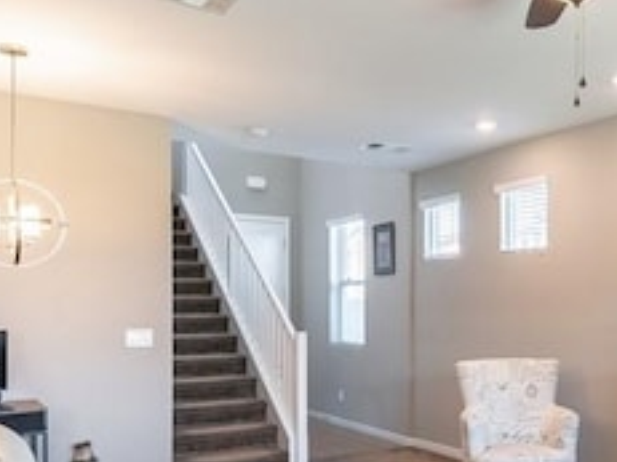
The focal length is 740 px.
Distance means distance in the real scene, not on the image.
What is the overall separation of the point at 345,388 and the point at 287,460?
7.48 feet

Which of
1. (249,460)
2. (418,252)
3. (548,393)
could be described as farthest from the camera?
(418,252)

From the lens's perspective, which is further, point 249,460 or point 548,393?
point 249,460

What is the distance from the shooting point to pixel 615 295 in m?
4.70

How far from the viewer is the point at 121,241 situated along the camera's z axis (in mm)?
5553

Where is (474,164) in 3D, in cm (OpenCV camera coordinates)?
(145, -57, 630)

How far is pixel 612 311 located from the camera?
4.71 metres

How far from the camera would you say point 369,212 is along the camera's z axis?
316 inches

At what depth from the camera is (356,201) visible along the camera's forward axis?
27.3 feet

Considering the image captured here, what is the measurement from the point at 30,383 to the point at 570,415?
11.4ft

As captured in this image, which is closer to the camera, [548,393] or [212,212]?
[548,393]

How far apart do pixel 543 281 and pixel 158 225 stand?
2.80m

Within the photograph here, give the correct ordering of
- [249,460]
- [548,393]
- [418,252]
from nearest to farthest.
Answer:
1. [548,393]
2. [249,460]
3. [418,252]

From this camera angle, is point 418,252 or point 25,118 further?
point 418,252

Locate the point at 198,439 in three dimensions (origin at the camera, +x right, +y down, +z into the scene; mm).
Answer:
(-812, 1677, 6144)

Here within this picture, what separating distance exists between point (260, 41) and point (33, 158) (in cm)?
214

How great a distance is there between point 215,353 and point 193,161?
7.44 ft

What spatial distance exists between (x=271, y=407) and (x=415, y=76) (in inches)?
133

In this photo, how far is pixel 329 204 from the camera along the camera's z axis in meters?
8.92

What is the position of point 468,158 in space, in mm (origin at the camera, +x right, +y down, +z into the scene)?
(1413, -623, 6369)

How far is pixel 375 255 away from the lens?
308 inches

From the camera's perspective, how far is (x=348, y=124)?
17.9ft

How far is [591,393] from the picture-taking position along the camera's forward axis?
481cm
